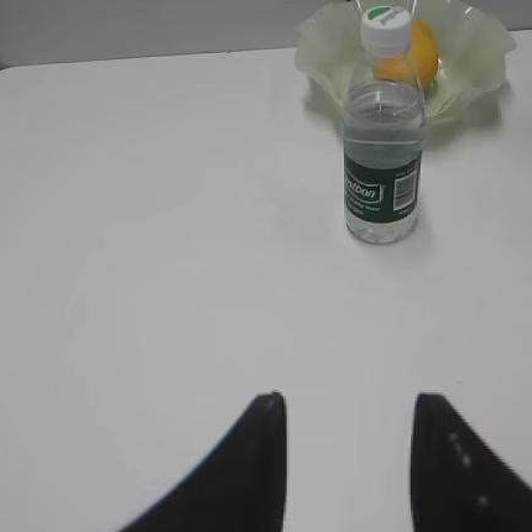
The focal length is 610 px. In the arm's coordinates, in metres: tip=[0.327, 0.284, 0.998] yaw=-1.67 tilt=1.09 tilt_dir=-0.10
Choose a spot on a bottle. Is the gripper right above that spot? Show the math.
Bottle: pixel (385, 104)
Where the gripper would land: below the picture
Error right in the picture ≈ 0.028 m
Error up in the picture ≈ 0.298 m
Picture right, in the arm's axes = (cos(yaw), sin(yaw)) = (cos(-1.67), sin(-1.67)) = (-0.099, -0.995)
Picture up, in the arm's axes = (-sin(yaw), cos(yaw)) = (0.995, -0.099)
Move = error right × picture right + error up × picture up = 0.028 × (-0.099, -0.995) + 0.298 × (0.995, -0.099) = (0.294, -0.057) m
Target = tip + move = (0.327, 0.284) + (0.294, -0.057) = (0.621, 0.227) m
Length of the move = √(0.294² + (-0.057)²) = 0.299 m
Lined up (within 0.02 m)? 0.299 ≥ 0.02, so no
